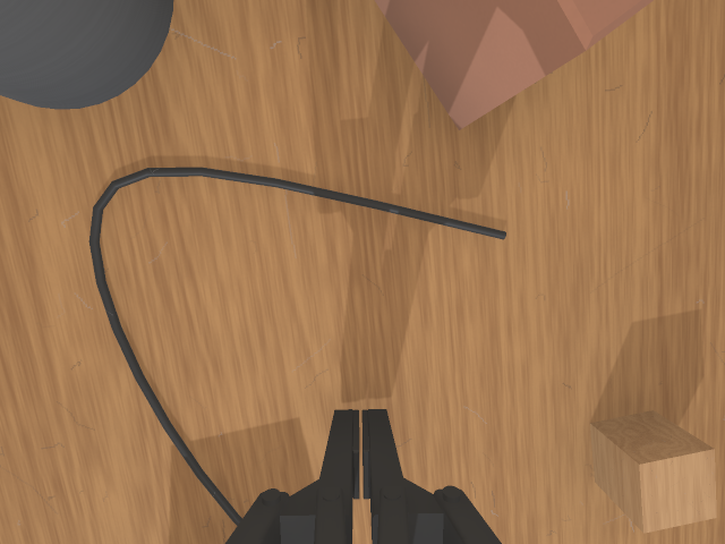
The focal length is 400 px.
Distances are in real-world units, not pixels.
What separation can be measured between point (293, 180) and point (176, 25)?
0.209 feet

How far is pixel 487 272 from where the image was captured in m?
0.16

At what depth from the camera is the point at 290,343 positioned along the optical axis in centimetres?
15.7

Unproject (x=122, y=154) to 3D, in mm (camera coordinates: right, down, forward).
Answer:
(-84, -41, 142)

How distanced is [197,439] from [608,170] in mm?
191

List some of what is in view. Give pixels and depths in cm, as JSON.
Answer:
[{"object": "cube", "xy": [654, 470], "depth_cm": 14.4}]

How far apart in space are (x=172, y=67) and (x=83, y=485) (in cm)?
16.2

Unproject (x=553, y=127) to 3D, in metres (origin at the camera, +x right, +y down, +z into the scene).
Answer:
(0.071, -0.054, 0.151)

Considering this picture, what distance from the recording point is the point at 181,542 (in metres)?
0.17

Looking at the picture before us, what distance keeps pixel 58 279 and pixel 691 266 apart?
24.3cm

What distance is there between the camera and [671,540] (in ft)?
0.60

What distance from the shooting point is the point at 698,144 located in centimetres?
15.6

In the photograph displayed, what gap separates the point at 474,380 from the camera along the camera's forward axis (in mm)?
164

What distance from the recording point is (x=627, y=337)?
0.544 feet

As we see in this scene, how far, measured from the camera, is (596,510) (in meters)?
0.18
